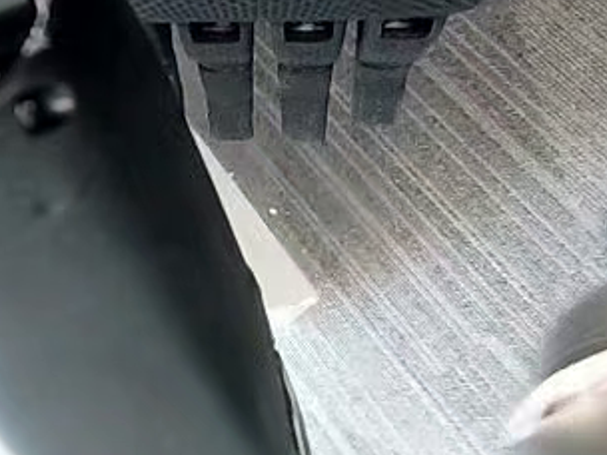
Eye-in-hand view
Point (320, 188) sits 26.6 inches from the camera.
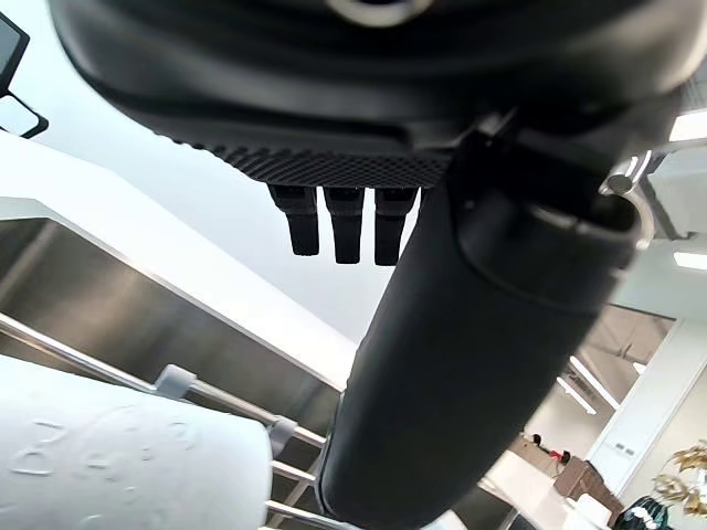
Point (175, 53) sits 1.6 inches from the camera.
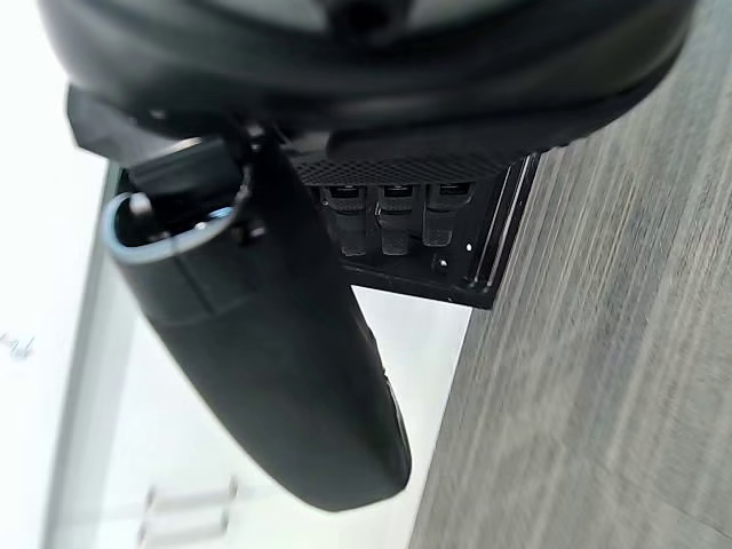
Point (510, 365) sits 28.8 inches from the camera.
